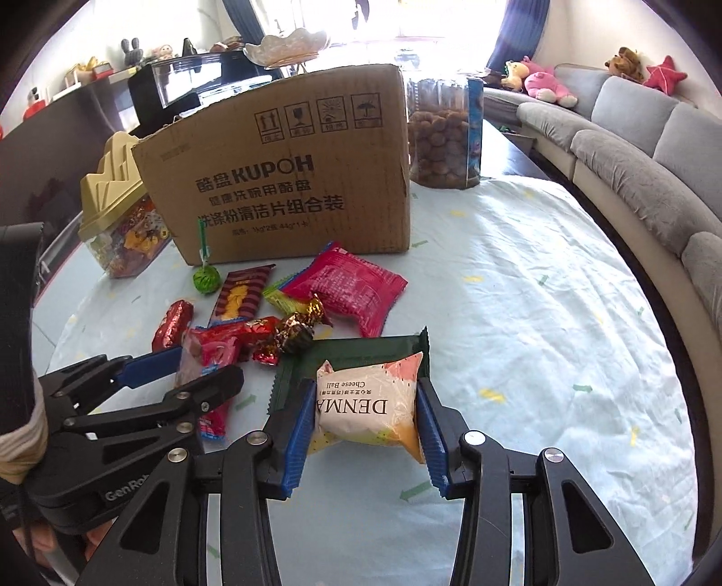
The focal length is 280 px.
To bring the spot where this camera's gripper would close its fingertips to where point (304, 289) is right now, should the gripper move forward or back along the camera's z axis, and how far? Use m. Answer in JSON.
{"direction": "forward", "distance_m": 0.049}

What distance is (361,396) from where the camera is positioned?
108 mm

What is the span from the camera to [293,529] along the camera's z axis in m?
0.10

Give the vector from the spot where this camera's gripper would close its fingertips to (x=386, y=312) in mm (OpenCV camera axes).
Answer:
(13, -35, 55)

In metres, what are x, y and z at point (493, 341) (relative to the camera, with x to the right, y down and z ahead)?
(0.082, 0.019, 0.163)

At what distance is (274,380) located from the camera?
0.512ft

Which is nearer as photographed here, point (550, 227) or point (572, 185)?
point (550, 227)

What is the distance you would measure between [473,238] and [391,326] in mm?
122

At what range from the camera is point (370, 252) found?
22.8 centimetres

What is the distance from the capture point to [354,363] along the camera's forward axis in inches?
6.00

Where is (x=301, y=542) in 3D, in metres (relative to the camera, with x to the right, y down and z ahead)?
(-0.031, 0.114, 0.098)

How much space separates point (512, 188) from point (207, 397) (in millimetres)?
366

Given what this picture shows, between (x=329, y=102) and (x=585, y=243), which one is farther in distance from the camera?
(x=585, y=243)

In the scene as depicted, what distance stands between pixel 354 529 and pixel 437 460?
2.85 inches

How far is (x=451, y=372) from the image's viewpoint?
15.3 cm

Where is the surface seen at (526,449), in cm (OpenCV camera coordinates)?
(8.5, 7.3, 11.5)

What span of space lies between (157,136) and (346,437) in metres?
0.25

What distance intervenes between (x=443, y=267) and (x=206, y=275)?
20.1cm

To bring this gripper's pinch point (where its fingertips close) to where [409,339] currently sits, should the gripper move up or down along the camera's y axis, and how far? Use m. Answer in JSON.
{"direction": "up", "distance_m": 0.020}

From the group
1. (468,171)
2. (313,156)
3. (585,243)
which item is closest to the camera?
(313,156)

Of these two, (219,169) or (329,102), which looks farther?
(219,169)

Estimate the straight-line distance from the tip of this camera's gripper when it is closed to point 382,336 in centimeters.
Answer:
5.3

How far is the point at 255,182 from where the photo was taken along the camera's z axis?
18.0cm

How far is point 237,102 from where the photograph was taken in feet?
0.42

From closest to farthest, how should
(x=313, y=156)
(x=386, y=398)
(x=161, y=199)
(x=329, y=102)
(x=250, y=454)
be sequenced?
(x=250, y=454) < (x=386, y=398) < (x=329, y=102) < (x=313, y=156) < (x=161, y=199)

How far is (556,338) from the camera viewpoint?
155 mm

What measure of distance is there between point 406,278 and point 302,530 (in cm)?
18.1
